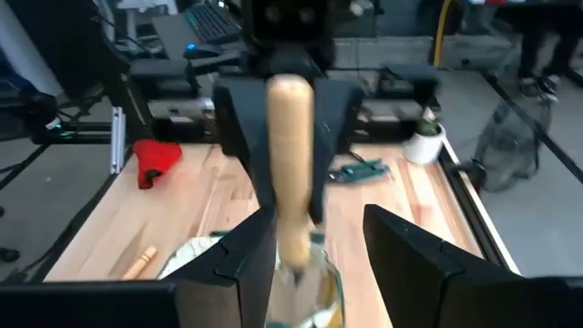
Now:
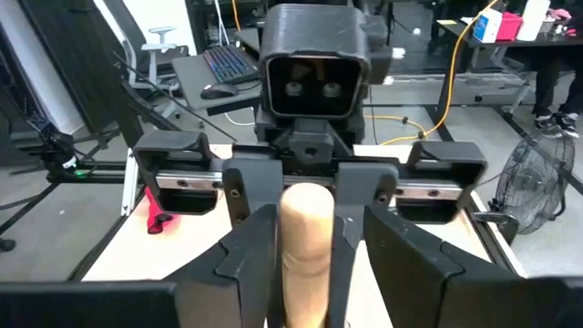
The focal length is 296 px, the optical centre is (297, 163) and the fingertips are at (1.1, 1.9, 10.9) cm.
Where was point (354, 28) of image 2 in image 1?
out of view
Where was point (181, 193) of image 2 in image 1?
[171, 128]
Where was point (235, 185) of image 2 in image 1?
[225, 106]
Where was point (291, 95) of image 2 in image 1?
[270, 20]
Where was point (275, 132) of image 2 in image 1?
[257, 60]
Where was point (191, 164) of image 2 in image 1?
[180, 96]
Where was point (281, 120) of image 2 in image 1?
[262, 50]
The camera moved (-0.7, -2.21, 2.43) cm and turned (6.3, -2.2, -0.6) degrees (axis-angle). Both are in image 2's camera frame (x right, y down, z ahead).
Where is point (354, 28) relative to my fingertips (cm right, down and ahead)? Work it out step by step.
In image 1: out of view, so can't triangulate
Estimated depth: about 13.3 cm
Right of the camera = (x - centre x) * depth / focal length = (354 - 297) * 13.3 / 296 = 2.6 cm
Down from the camera = (y - centre y) * depth / focal length = (28 - 163) * 13.3 / 296 = -6.1 cm
From the fingertips = (right, down, depth) - fingertips = (2.6, -6.1, 13.3) - (1.1, 1.9, 10.9) = (1.5, -8.0, 2.4) cm
If I closed now, would that point be between the fingertips? no
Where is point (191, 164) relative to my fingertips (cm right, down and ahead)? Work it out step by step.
In image 1: (180, 96)
Lens distortion: small
With the camera's turn undone = (180, 96) rotated by (-6.3, 2.2, 0.6) degrees = (195, 129)
Parallax in y = 129 - 164 = -35 px
Pixels from centre = 129 - 163 = -34 px
Depth = (focal length * move down - pixels from centre * move ahead) / parallax = (296 * (-2.21) - (-34) * 2.43) / (-35) = (-654.16 - (-82.62)) / (-35) = -571.54 / (-35) = 16.3 cm
Right of the camera = (x - centre x) * depth / focal length = (191 - 297) * 16.3 / 296 = -5.8 cm
Down from the camera = (y - centre y) * depth / focal length = (164 - 163) * 16.3 / 296 = 0.1 cm
From the fingertips = (right, down, depth) - fingertips = (-5.8, 0.1, 16.3) - (1.1, 1.9, 10.9) = (-6.9, -1.8, 5.4) cm
If I closed now, would that point be between the fingertips? no
